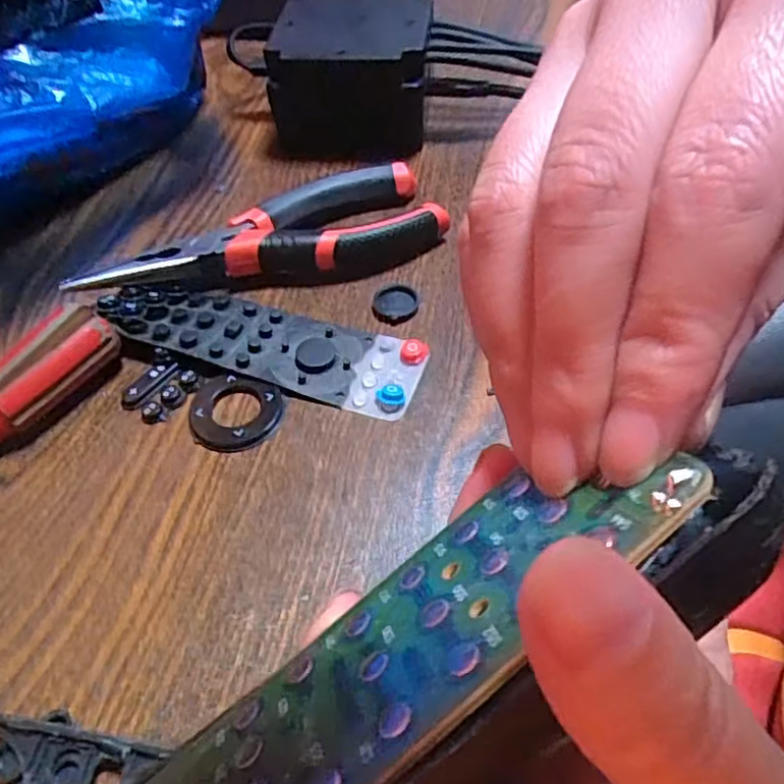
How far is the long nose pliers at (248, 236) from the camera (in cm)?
28.3
